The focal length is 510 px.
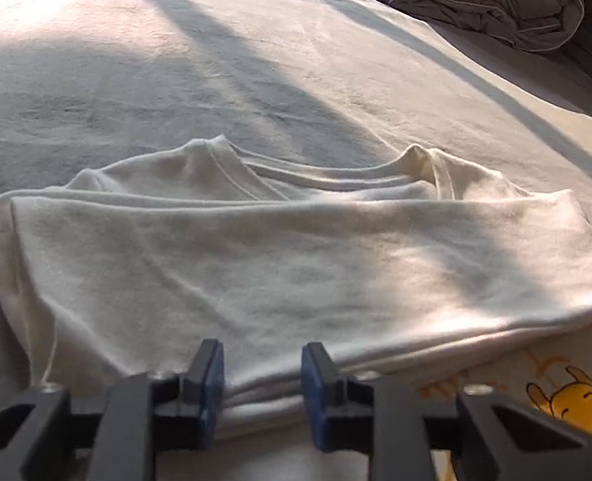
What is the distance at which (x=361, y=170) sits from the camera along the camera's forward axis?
32.1 centimetres

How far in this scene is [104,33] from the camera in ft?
1.333

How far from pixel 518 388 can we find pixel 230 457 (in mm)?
135

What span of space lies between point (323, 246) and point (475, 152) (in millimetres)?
246

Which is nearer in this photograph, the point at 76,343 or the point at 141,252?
the point at 76,343

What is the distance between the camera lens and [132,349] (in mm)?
160

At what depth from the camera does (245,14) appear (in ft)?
1.845

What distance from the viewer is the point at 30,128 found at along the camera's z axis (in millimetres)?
265

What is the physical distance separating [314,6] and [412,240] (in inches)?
21.85

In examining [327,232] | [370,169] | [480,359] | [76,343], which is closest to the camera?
[76,343]

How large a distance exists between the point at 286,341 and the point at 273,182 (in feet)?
0.379

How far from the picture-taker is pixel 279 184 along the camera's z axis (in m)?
0.279

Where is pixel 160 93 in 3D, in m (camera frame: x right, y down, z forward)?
(-0.094, -0.104, 0.342)

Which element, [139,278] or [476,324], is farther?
[476,324]

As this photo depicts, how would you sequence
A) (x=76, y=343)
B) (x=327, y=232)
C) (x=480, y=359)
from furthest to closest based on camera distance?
(x=327, y=232) → (x=480, y=359) → (x=76, y=343)

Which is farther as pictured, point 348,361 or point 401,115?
point 401,115

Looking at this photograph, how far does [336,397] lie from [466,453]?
3.4 centimetres

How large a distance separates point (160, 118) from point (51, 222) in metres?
0.150

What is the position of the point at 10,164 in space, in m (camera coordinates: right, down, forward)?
(-0.146, -0.039, 0.231)

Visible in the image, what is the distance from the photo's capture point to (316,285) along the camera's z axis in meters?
0.214

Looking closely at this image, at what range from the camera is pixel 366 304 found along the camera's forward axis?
8.44 inches

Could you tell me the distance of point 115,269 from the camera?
183 mm

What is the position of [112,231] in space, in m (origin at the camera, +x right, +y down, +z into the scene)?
(-0.072, -0.003, 0.193)
